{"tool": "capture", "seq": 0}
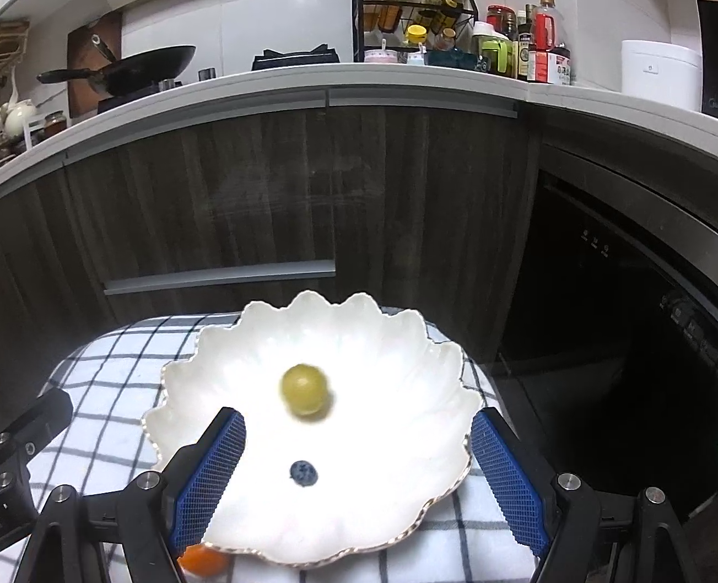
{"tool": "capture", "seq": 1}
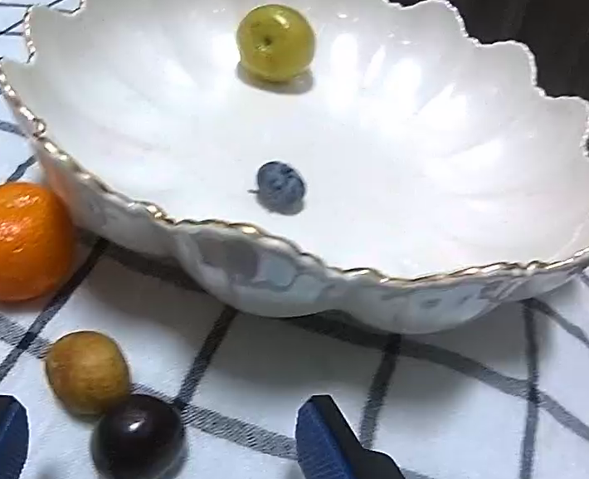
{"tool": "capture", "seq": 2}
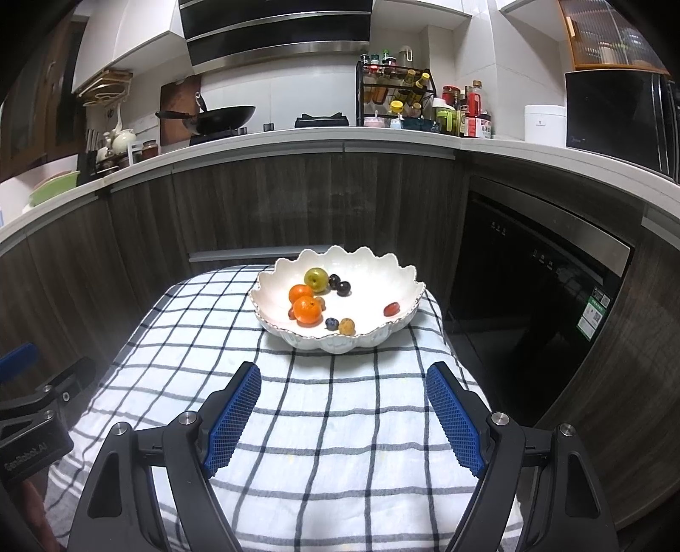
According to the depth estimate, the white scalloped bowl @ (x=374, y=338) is 33.4cm from the camera.
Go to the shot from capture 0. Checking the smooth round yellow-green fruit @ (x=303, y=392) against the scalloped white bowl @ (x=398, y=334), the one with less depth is the smooth round yellow-green fruit.
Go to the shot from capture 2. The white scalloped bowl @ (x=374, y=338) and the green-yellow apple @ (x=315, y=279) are 20.0cm apart.
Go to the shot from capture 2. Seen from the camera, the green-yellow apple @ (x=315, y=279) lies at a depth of 49.2cm.
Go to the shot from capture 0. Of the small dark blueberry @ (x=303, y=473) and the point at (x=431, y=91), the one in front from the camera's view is the small dark blueberry @ (x=303, y=473).
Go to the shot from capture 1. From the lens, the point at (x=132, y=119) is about 24.6cm away.
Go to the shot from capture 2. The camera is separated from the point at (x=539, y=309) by 45.0cm.
